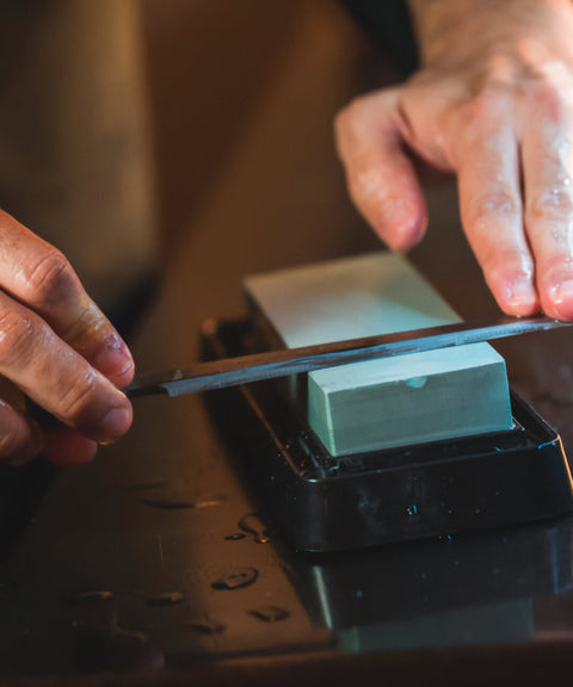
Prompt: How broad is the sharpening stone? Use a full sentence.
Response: Side to side, the width of the sharpening stone is about 5.9 cm.

